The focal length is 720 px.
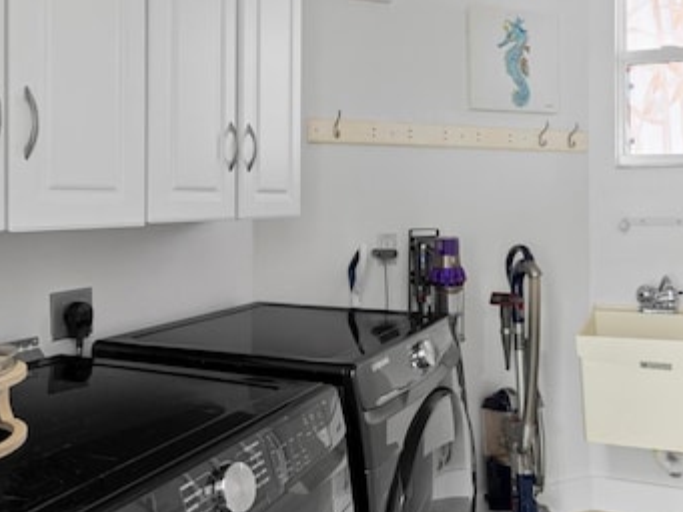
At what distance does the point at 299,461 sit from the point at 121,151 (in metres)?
0.73

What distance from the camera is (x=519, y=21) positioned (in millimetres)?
3057

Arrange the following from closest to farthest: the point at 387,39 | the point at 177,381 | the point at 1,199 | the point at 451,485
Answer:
the point at 1,199 → the point at 177,381 → the point at 451,485 → the point at 387,39

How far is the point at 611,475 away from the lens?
3.26 metres

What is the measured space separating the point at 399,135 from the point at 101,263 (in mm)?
1356

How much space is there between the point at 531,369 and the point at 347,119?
4.07 ft

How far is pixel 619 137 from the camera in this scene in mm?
3194

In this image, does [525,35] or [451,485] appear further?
[525,35]

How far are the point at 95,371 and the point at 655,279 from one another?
8.00ft

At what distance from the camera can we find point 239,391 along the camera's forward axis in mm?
1534

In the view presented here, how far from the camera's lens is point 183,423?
132cm

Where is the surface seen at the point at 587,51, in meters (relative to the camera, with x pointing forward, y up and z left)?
(3.21, 0.96, -1.15)

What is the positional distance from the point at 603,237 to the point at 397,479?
1.97m

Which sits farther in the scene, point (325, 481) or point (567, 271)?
point (567, 271)

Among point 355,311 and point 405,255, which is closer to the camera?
point 355,311

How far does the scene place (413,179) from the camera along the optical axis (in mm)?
2945

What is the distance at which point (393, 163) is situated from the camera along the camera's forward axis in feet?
9.55

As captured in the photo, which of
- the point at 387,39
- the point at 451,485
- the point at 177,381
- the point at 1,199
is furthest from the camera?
the point at 387,39

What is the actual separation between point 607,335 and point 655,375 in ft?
1.53

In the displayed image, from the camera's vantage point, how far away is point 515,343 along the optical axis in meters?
2.92

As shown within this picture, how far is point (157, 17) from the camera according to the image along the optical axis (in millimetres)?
1611

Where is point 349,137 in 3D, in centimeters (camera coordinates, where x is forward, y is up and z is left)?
(281, 47, -3)

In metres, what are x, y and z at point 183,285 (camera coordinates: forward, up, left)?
(2.30, -0.08, 0.48)
